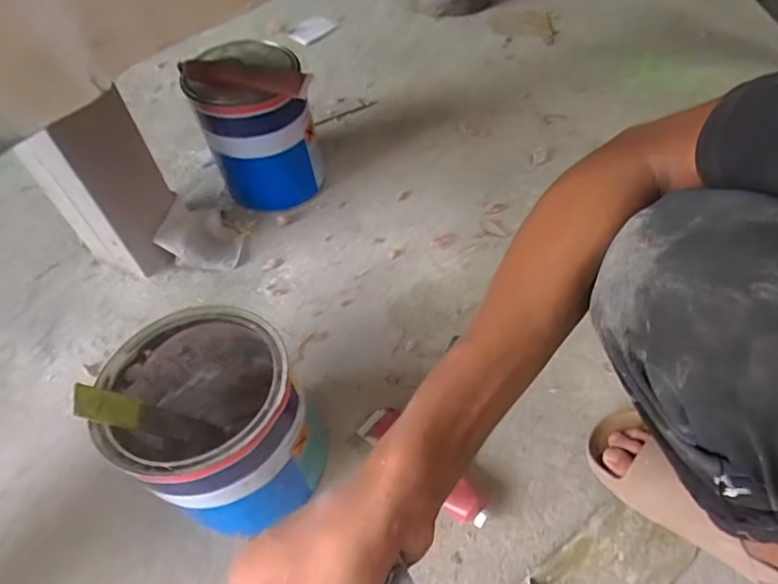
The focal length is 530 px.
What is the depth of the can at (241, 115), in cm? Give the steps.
Opposite edges: (226, 42), (301, 205)
True size: about 27.6 cm
Apparent size = sqrt((301 - 226)^2 + (205 - 42)^2) = 179 px
Depth = focal length * true size / apparent size = 530 * 27.6 / 179 = 81.7 cm
